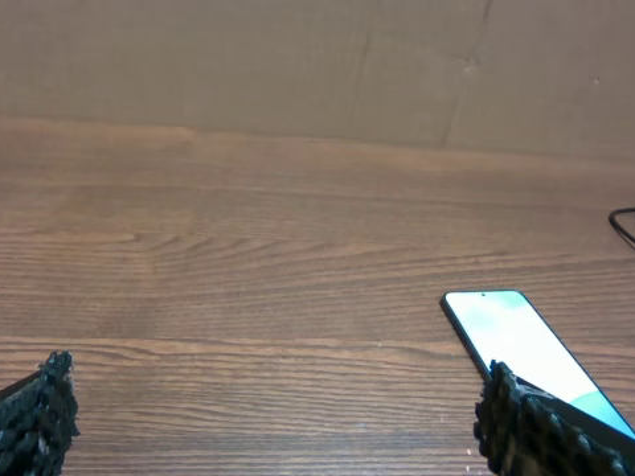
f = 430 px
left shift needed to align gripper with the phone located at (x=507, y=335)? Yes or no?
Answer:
No.
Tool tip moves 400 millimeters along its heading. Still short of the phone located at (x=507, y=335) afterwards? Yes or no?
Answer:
No.
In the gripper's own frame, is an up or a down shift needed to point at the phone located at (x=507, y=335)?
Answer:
Down.
